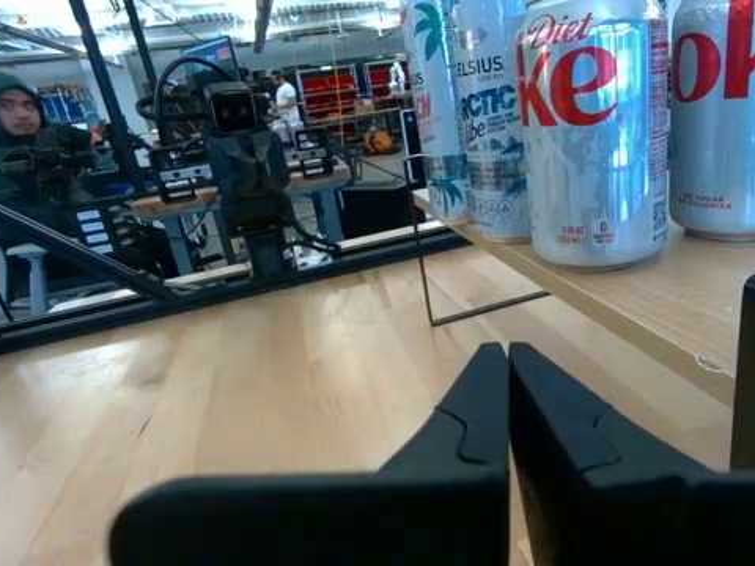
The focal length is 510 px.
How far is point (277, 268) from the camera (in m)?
0.735
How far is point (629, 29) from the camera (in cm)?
19.9
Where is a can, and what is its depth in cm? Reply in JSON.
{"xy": [592, 41], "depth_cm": 20.4}
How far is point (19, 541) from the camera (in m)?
0.331
